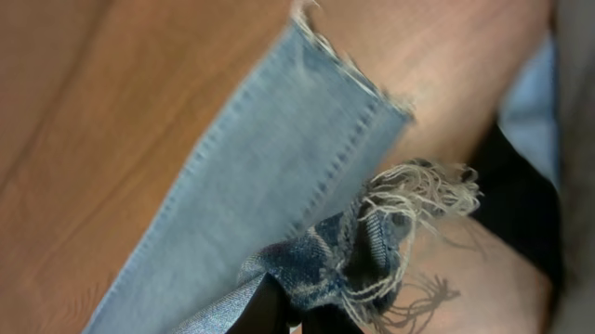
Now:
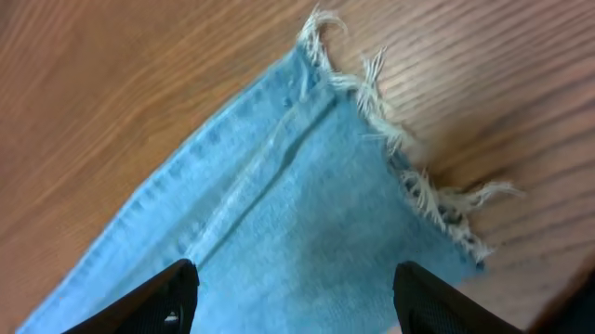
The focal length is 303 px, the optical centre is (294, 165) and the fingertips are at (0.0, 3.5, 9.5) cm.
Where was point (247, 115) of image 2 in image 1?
[266, 75]
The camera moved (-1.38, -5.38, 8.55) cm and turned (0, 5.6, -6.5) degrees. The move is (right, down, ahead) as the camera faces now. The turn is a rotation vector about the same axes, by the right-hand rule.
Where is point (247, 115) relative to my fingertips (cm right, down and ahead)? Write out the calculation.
Match in image 1: (266, 75)
Lens distortion: small
Corrected for the turn = (266, 75) rotated by (0, -5.6, 6.5) degrees = (246, 70)
Shift in y = 70 - 115 = -45 px
Pixels from centre = 70 - 165 = -95 px
Depth = (focal length · move down - pixels from centre · move ahead) / shift = (303 · (-5.38) - (-95) · 8.55) / (-45) = (-1630.14 - (-812.25)) / (-45) = -817.89 / (-45) = 18.2 cm
Right of the camera = (x - centre x) · depth / focal length = (247 - 294) · 18.2 / 303 = -2.8 cm
Down from the camera = (y - centre y) · depth / focal length = (115 - 165) · 18.2 / 303 = -3.0 cm
From the fingertips = (right, down, depth) - fingertips = (-2.8, -3.0, 18.2) - (0.0, 3.5, 9.5) = (-2.8, -6.5, 8.7) cm
If I closed now, would that point be between the fingertips? no
